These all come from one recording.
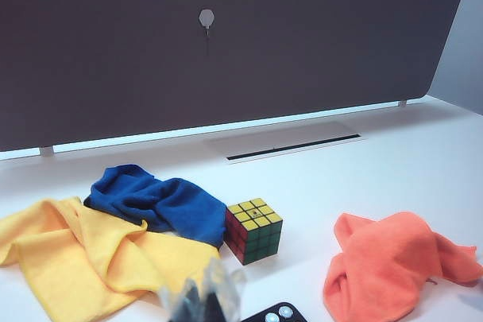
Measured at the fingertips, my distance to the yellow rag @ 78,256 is 418 mm.
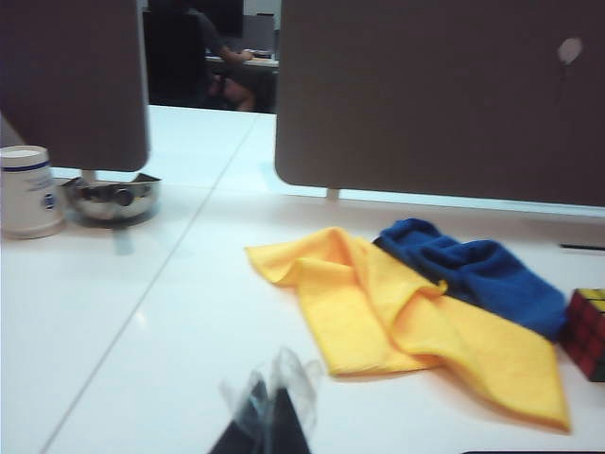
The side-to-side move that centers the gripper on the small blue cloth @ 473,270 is 182 mm to the right.
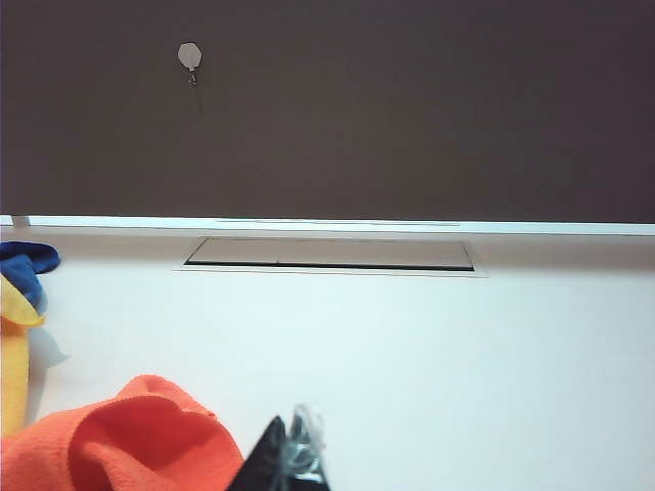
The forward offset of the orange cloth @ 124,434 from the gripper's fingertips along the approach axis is 106 mm.
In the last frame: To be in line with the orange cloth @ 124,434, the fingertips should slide 112 mm to the left.
